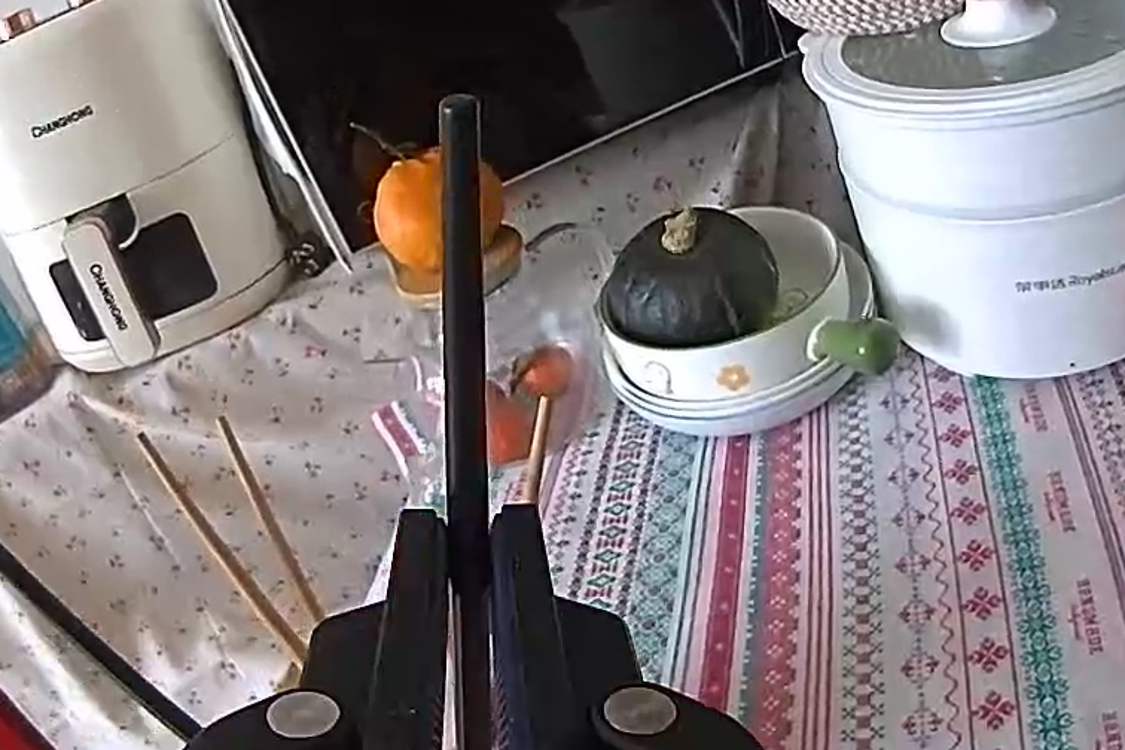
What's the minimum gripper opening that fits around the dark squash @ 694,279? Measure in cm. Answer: roughly 9.9cm
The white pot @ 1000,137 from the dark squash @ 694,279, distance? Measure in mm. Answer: That's roughly 190mm.
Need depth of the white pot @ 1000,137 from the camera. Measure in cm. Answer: That's 36.6cm.
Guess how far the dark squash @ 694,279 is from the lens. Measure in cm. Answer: The depth is 50.1cm.
